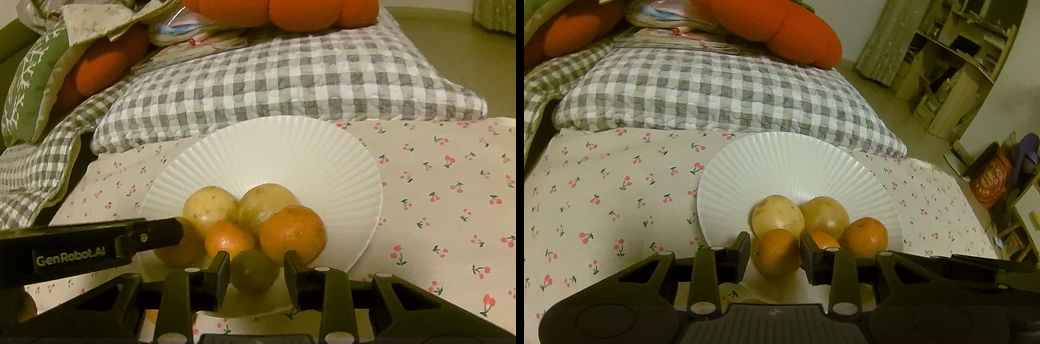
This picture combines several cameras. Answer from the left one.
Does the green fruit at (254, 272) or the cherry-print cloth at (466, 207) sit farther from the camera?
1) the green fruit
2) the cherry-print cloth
2
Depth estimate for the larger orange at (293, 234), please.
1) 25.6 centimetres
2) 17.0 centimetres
2
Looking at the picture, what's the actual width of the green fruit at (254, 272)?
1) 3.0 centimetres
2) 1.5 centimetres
1
